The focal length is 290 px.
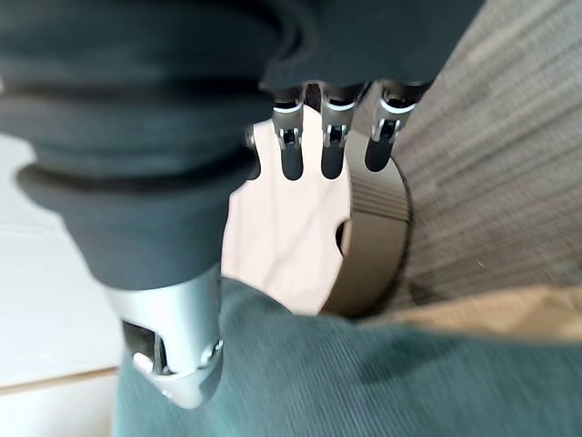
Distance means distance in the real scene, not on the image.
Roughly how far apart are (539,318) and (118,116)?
267mm

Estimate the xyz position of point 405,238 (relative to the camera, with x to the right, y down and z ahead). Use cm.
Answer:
(33.3, 1.9, 74.2)

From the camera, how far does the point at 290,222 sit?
66.4 cm

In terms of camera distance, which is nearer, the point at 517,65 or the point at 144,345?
the point at 144,345

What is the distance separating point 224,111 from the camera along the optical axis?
2.01 inches

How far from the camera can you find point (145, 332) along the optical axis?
0.240ft

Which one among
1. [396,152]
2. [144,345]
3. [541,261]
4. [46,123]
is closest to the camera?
[46,123]

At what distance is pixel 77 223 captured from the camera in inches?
2.12

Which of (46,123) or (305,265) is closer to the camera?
(46,123)

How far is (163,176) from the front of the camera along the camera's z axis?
5.2 cm

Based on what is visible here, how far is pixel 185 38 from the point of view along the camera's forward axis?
0.136 ft

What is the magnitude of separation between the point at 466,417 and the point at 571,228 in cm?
64.3

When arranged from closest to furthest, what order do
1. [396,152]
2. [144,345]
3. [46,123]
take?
[46,123]
[144,345]
[396,152]

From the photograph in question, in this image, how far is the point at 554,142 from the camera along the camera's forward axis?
542 millimetres

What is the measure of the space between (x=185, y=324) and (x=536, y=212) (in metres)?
0.718

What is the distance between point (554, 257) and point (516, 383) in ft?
2.054

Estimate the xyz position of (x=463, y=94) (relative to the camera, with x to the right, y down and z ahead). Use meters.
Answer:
(0.439, -0.324, 0.671)

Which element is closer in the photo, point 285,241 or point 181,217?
point 181,217

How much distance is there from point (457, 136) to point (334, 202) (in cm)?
36.5

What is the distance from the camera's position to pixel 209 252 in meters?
0.067

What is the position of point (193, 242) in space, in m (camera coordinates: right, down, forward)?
(-0.018, 0.002, 0.061)

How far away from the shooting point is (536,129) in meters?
0.564

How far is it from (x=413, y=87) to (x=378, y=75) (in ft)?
0.130
